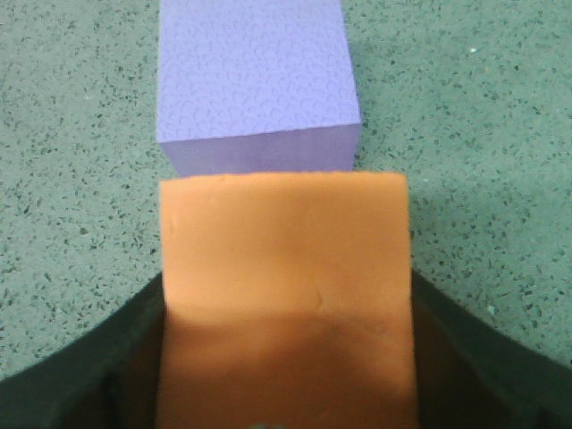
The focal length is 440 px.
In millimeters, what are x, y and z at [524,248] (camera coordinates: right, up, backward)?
(91, -21, -169)

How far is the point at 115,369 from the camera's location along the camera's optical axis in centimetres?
7.2

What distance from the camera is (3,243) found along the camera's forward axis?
7.18 inches

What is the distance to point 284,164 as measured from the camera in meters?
0.14

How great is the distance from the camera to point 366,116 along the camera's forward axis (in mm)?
196

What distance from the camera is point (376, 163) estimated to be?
187 millimetres

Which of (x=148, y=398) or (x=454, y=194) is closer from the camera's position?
(x=148, y=398)

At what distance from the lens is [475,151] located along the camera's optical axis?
0.19 meters

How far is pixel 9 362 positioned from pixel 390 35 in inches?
8.35

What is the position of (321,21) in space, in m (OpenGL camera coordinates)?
(0.011, 0.056, -0.142)

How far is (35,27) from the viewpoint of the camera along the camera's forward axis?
229mm

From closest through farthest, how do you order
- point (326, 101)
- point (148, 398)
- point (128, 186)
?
point (148, 398) < point (326, 101) < point (128, 186)

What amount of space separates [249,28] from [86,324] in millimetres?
124

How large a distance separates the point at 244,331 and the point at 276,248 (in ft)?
0.06

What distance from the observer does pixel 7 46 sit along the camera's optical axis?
225 millimetres

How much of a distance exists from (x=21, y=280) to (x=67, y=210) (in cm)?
3.2

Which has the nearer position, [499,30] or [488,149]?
[488,149]

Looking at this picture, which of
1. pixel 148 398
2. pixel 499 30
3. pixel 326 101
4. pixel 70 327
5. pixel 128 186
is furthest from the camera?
pixel 499 30

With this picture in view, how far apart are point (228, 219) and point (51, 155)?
14.1cm

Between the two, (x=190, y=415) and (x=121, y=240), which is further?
(x=121, y=240)

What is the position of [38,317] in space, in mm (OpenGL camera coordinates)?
(-95, -47, -169)

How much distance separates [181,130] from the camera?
12.9cm

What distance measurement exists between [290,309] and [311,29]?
0.299ft
